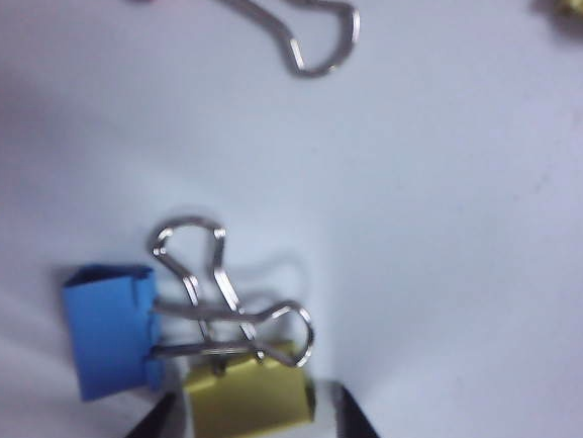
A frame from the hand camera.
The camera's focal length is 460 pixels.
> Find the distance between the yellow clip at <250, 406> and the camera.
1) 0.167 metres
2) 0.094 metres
2
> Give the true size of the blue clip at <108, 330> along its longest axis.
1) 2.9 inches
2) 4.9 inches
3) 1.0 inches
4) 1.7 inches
3
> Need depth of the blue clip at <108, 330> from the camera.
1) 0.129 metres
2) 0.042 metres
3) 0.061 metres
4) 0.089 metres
4
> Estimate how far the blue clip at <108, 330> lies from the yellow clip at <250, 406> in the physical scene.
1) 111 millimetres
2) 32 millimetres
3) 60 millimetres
2
